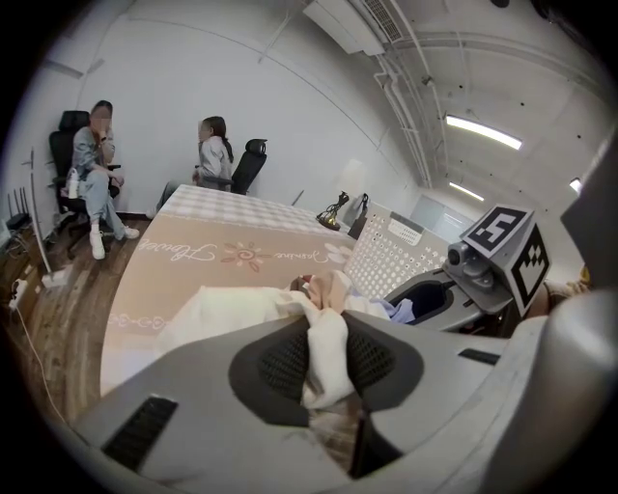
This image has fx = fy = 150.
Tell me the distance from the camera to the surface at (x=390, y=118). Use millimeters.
2296 millimetres
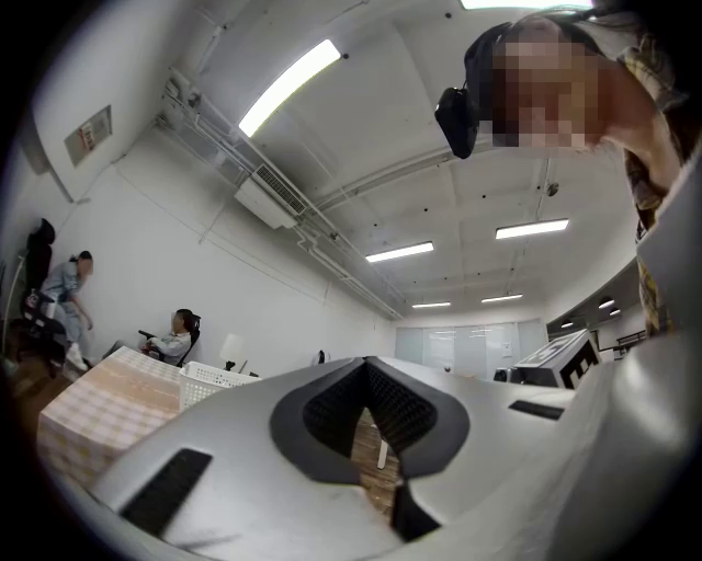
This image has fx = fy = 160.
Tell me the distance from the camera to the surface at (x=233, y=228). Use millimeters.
2026 millimetres
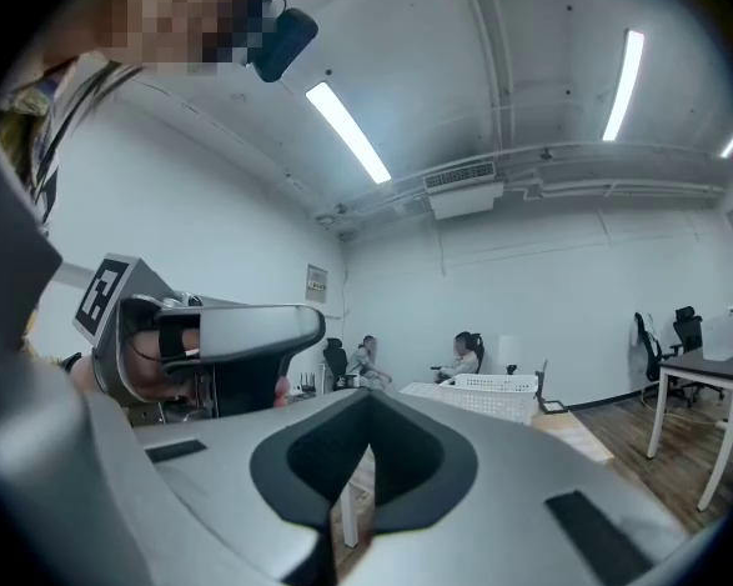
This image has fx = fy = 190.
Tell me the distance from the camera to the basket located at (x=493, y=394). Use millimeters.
484 millimetres
